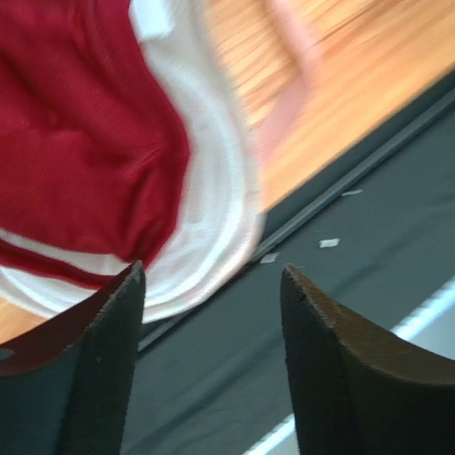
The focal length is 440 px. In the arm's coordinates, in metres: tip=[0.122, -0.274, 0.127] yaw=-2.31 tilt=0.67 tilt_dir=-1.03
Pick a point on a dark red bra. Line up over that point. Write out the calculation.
Dark red bra: at (33, 136)
Spot straight below the gripper: (173, 208)
Gap right in the picture ≈ -0.073 m
Gap up in the picture ≈ 0.039 m
Picture right, in the arm's axes = (cos(yaw), sin(yaw)) = (cos(-2.31), sin(-2.31)) = (-0.674, -0.739)
Picture up, in the arm's axes = (-sin(yaw), cos(yaw)) = (0.739, -0.674)
Move = gap right · picture right + gap up · picture up = -0.073 · (-0.674, -0.739) + 0.039 · (0.739, -0.674) = (0.078, 0.028) m
Goal = tip + move = (0.122, -0.274) + (0.078, 0.028) = (0.200, -0.246) m
Length of the move = √(0.078² + 0.028²) = 0.083 m
Lined up already (within 0.02 m)? 0.083 ≥ 0.02, so no
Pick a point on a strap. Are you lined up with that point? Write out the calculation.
Strap: at (275, 127)
Spot straight below the gripper: (173, 208)
Gap right in the picture ≈ 0.067 m
Gap up in the picture ≈ 0.044 m
Picture right, in the arm's axes = (cos(yaw), sin(yaw)) = (cos(-2.31), sin(-2.31)) = (-0.674, -0.739)
Picture up, in the arm's axes = (-sin(yaw), cos(yaw)) = (0.739, -0.674)
Move = gap right · picture right + gap up · picture up = 0.067 · (-0.674, -0.739) + 0.044 · (0.739, -0.674) = (-0.013, -0.079) m
Goal = tip + move = (0.122, -0.274) + (-0.013, -0.079) = (0.109, -0.353) m
Length of the move = √((-0.013)² + (-0.079)²) = 0.080 m
Lined up (within 0.02 m)? 0.080 ≥ 0.02, so no
